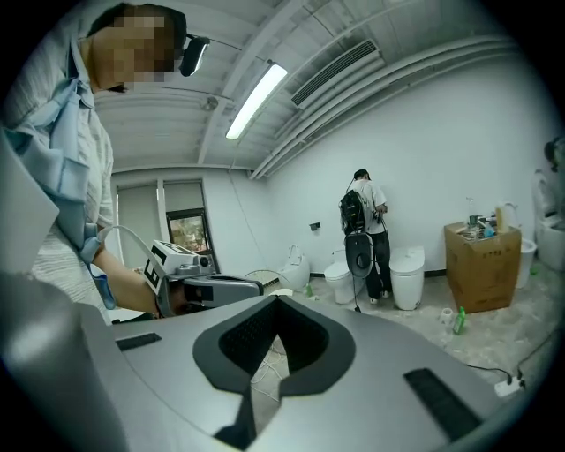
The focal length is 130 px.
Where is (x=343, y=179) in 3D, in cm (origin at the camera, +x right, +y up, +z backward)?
(99.6, 77.6, -185.7)

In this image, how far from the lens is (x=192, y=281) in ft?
0.492

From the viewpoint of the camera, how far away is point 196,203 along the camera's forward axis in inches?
90.99

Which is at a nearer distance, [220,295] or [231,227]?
[220,295]

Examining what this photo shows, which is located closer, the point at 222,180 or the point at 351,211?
the point at 351,211

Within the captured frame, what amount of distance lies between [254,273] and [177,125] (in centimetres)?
286.1

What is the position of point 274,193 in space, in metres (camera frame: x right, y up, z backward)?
(-0.105, 0.851, -3.058)

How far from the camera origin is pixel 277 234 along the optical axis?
311.3 centimetres

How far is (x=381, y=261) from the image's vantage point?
46.26 inches

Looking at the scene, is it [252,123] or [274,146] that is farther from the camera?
[274,146]

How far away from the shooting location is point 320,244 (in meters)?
2.408

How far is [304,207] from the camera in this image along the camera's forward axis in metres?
2.527

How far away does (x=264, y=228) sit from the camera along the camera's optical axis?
9.643 feet

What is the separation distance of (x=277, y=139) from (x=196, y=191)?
6.108 feet

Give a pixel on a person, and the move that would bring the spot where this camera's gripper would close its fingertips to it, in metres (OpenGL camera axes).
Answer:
(364, 221), offset (0.829, 0.137, -1.049)

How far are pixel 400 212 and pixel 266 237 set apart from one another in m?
2.467

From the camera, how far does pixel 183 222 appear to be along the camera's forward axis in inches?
84.97

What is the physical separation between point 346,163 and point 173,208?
303.2cm
